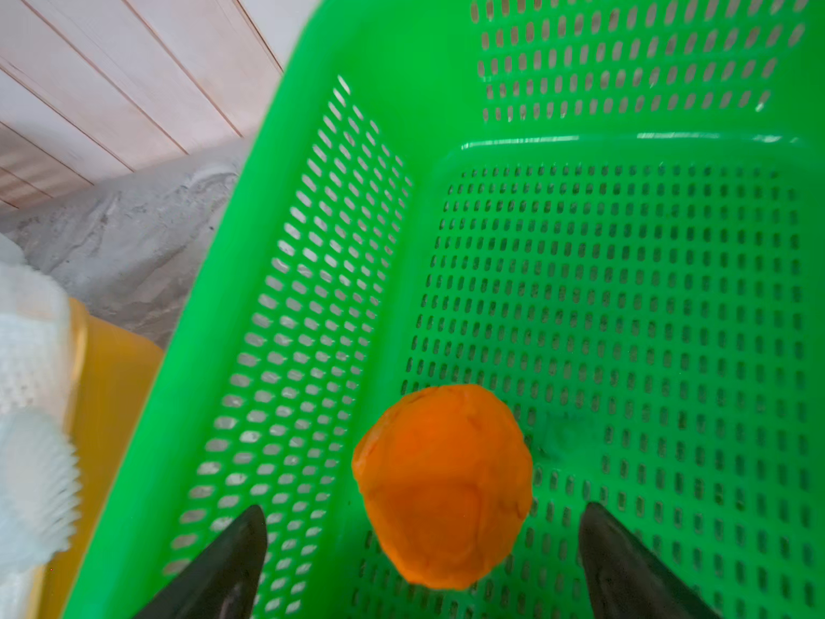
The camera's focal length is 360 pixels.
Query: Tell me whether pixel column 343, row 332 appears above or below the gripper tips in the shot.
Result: Above
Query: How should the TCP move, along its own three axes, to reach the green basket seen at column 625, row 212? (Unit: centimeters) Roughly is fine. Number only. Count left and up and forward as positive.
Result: (-10, 5, 12)
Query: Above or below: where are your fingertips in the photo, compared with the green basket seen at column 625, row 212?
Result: Below
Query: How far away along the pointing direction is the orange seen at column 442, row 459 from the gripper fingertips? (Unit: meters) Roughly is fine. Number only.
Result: 0.02
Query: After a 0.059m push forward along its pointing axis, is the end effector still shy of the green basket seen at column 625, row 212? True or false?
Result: True
